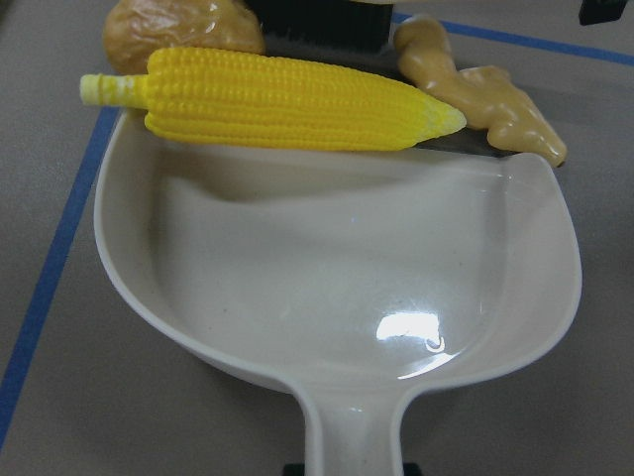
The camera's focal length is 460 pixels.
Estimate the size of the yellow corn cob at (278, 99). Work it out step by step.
Physical size ≈ 20.0 cm
Edges: (80, 87), (459, 111)
Apparent size = √((459 − 80)² + (111 − 87)²) = 380 px
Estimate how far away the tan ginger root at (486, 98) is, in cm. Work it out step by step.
Physical size ≈ 12.9 cm
Edges: (399, 29), (564, 159)
Apparent size = √((564 − 399)² + (159 − 29)²) = 210 px
Distance from the camera = focal length × physical size ÷ apparent size = 460 × 12.9 ÷ 210 = 28.3 cm
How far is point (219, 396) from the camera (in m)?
0.23
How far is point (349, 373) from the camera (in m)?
0.23
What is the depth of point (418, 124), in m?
0.25
